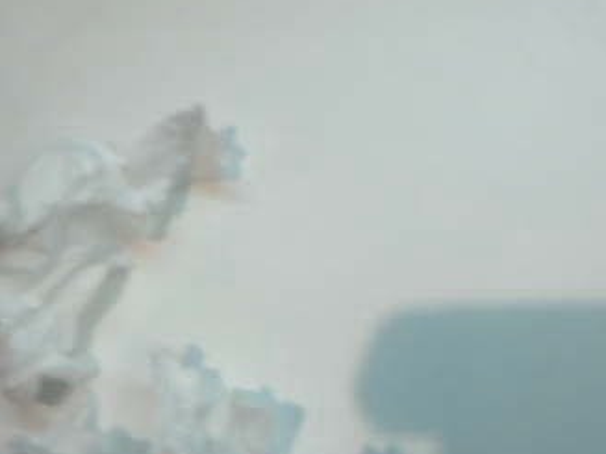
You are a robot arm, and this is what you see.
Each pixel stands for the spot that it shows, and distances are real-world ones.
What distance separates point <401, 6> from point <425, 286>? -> 2.9 inches
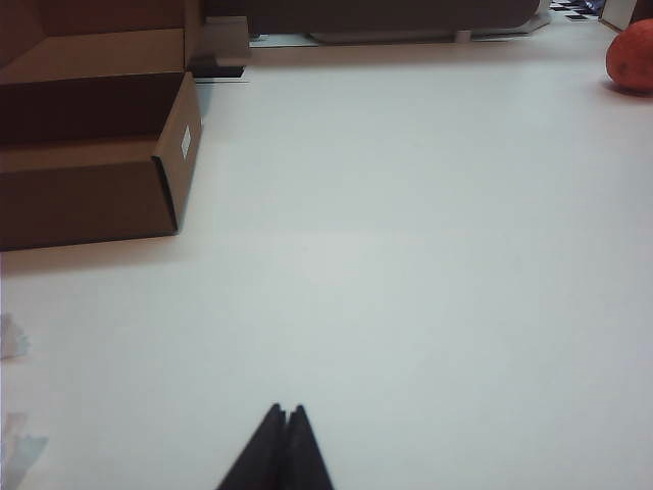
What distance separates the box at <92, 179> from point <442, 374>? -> 9.7 inches
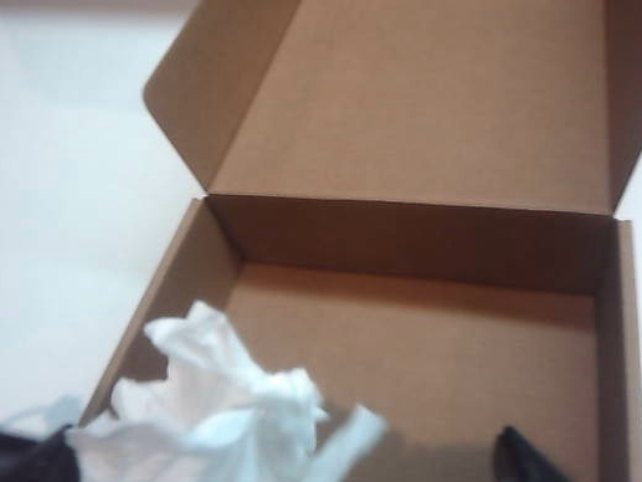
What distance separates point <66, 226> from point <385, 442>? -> 10.5 inches
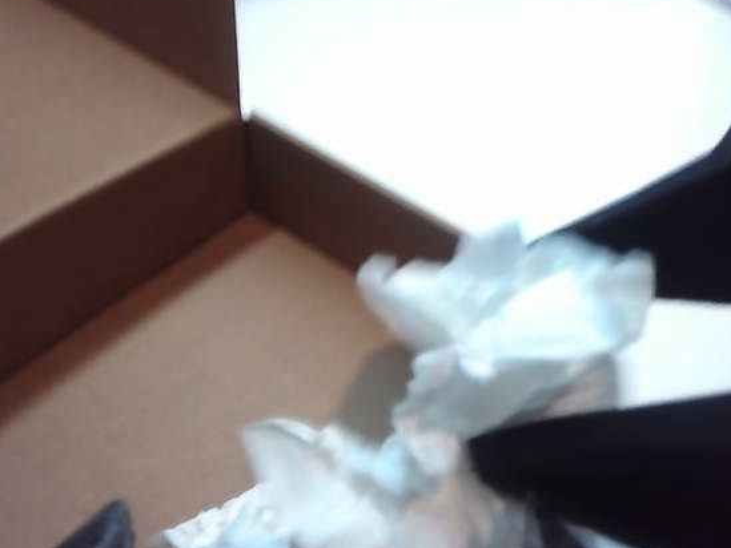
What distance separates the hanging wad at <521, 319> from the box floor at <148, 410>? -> 6.8 inches
